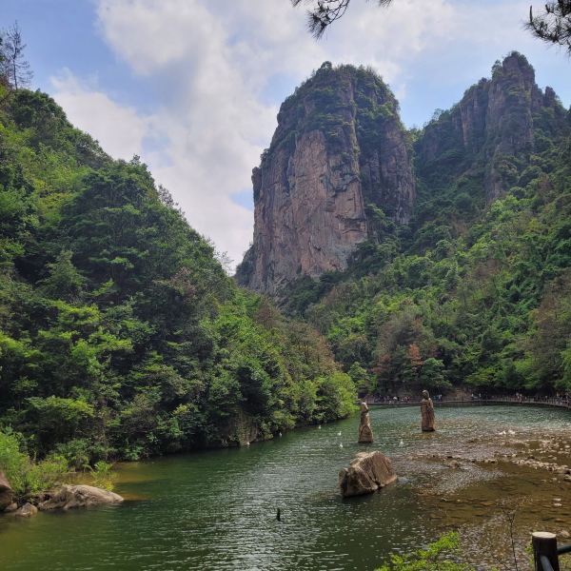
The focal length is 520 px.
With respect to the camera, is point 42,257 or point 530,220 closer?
point 42,257

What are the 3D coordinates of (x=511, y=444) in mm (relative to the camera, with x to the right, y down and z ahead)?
(10818, 7629, 24656)

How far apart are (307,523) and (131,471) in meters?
13.1

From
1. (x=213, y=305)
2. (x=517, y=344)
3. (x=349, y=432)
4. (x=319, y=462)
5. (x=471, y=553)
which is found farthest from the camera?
(x=517, y=344)

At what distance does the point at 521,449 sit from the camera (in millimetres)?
22922

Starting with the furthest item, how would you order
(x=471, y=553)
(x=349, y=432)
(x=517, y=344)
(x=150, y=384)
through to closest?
(x=517, y=344) → (x=349, y=432) → (x=150, y=384) → (x=471, y=553)

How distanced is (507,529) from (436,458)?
10.8 m

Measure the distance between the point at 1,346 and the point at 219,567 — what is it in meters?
16.4

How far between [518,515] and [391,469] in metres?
6.07

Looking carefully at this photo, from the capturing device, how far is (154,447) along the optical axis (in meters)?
29.0

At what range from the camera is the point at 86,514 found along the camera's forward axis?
1634cm

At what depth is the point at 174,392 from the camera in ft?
99.0

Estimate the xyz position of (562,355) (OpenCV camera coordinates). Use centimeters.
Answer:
(2183, 550, 4053)

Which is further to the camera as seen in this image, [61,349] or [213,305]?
[213,305]

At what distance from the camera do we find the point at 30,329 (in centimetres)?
2709

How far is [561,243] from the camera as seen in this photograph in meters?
59.4

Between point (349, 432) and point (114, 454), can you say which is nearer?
point (114, 454)

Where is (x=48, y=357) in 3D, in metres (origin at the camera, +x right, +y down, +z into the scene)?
(-11.61, 3.51, 25.19)

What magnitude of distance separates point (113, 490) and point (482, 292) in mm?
63943

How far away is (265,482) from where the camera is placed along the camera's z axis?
66.2 ft

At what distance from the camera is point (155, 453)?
29.2 metres

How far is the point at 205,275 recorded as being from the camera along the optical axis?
137 ft

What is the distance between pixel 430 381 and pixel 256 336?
34864 millimetres
